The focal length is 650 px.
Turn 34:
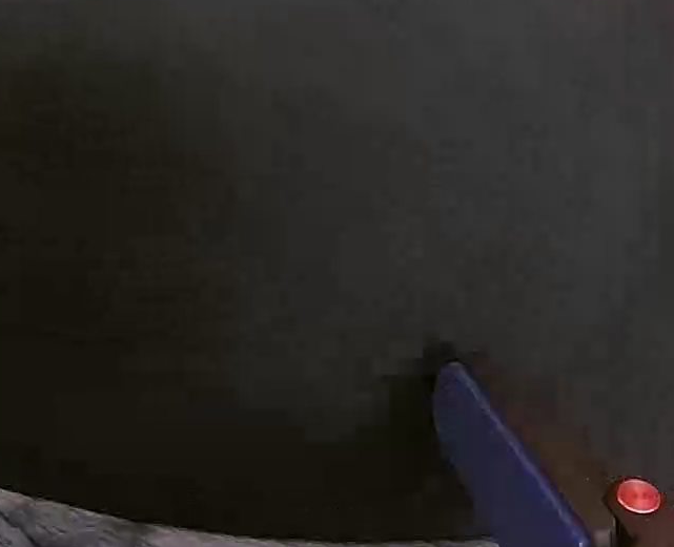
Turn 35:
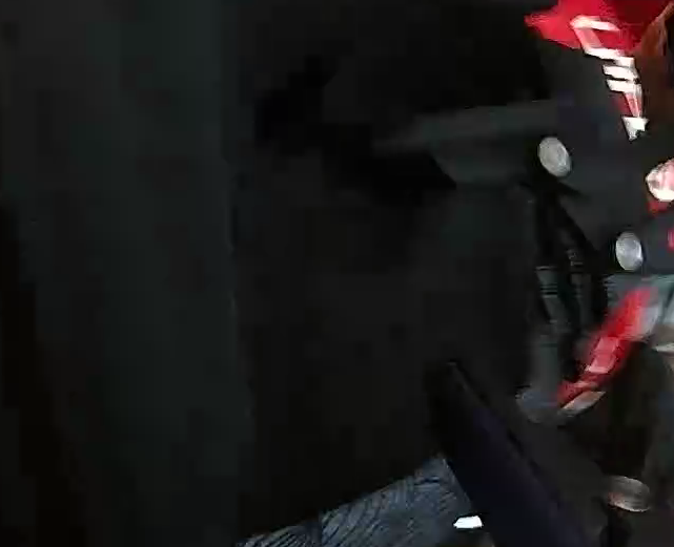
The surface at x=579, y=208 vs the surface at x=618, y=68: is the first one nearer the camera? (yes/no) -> yes
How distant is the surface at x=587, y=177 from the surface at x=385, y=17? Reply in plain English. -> Roughly 0.057 meters.
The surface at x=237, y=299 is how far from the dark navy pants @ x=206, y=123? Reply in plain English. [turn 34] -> Straight line: 0.038 meters.
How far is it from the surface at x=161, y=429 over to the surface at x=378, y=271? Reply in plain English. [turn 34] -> They're about 0.054 meters apart.
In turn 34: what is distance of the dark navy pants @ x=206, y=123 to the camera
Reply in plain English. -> Maybe 0.133 meters.
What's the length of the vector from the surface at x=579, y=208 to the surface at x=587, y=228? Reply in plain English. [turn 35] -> Best guess: 0.005 meters.
